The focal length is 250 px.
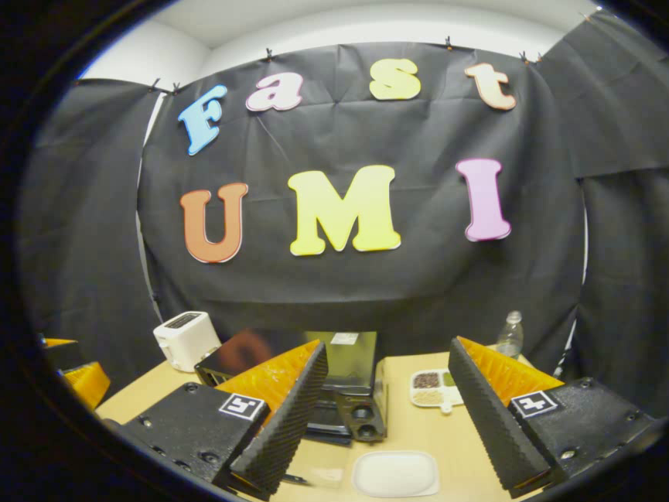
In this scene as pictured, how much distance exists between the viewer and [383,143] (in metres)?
0.709

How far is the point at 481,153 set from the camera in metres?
0.636

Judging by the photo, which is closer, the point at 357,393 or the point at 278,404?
the point at 278,404

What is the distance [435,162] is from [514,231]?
37.1 cm

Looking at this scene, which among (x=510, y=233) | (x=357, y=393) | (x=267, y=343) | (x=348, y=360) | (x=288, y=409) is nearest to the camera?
(x=288, y=409)

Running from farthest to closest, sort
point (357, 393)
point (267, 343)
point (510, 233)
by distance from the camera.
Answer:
point (510, 233) → point (267, 343) → point (357, 393)

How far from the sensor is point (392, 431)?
372mm

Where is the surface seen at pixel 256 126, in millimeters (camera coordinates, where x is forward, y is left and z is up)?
(751, 305, 496)

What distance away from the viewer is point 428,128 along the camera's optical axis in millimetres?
673

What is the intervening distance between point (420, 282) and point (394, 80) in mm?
820

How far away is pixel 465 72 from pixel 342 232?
85.3cm

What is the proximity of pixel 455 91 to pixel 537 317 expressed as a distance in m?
1.002

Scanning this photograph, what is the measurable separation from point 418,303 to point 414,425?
1.433ft

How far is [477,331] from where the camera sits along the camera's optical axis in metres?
0.697

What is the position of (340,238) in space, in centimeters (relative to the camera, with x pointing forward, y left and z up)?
(75.8, -1.9, 4.3)

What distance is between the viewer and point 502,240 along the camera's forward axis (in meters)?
0.657

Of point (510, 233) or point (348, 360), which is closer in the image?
point (348, 360)

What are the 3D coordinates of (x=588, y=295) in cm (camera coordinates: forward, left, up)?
(53.1, -93.0, -20.7)

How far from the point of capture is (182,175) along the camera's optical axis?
29.83 inches

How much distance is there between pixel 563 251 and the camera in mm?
589

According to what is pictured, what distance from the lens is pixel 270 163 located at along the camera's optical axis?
2.510 feet

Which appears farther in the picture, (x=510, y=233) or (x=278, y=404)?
(x=510, y=233)

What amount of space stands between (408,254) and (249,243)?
0.512m
